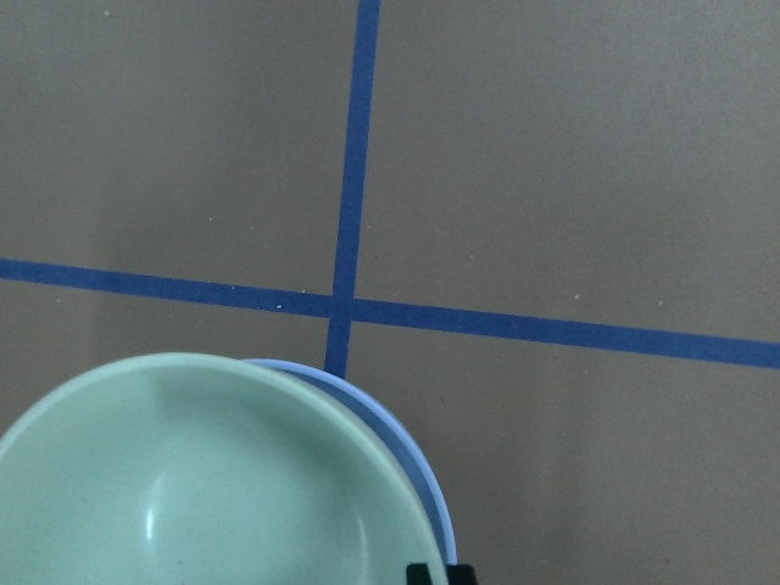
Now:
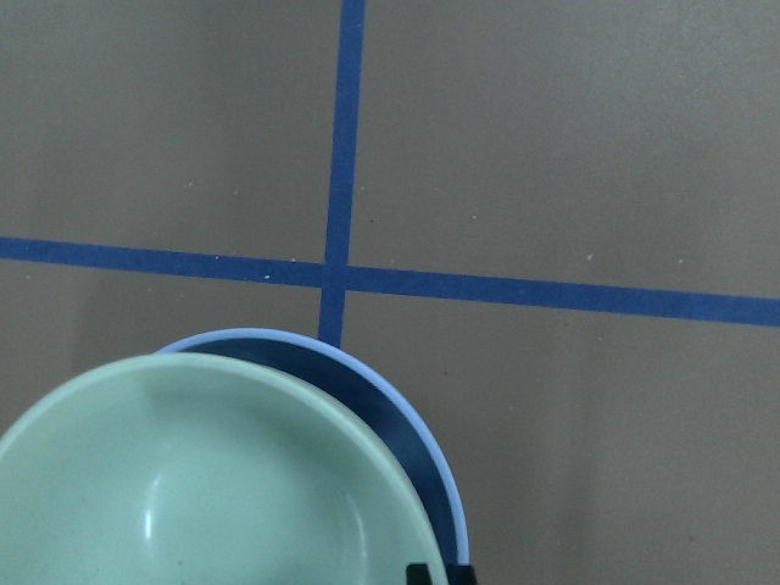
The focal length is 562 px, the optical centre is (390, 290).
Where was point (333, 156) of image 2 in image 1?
[342, 197]
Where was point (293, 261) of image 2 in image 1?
[303, 292]
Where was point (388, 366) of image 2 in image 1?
[389, 392]
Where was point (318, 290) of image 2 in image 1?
[326, 320]
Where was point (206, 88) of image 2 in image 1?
[226, 130]
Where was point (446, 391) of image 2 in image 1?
[442, 417]
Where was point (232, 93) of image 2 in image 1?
[250, 136]
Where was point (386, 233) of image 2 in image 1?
[390, 269]
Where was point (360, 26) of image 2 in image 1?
[369, 77]
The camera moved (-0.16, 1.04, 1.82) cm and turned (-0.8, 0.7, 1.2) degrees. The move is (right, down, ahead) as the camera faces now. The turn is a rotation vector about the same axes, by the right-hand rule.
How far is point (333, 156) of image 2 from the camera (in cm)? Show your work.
Match in image 1: (342, 197)
Lens distortion: small
With the camera's turn undone = (342, 197) rotated by (0.8, -0.7, -1.2) degrees = (333, 190)
Shift in y = 190 - 156 = 34 px
Pixels from centre = 190 - 290 = -100 px
Depth = (focal length * move down - pixels from centre * move ahead) / shift = (562 * 1.04 - (-100) * 1.82) / 34 = (584.48 - (-182)) / 34 = 766.48 / 34 = 22.5 cm
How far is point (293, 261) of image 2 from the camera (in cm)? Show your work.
Match in image 1: (303, 292)
Lens distortion: small
With the camera's turn undone = (303, 292) rotated by (0.8, -0.7, -1.2) degrees = (296, 286)
Shift in y = 286 - 261 = 25 px
Pixels from centre = 286 - 290 = -4 px
Depth = (focal length * move down - pixels from centre * move ahead) / shift = (562 * 1.04 - (-4) * 1.82) / 25 = (584.48 - (-7.28)) / 25 = 591.76 / 25 = 23.7 cm
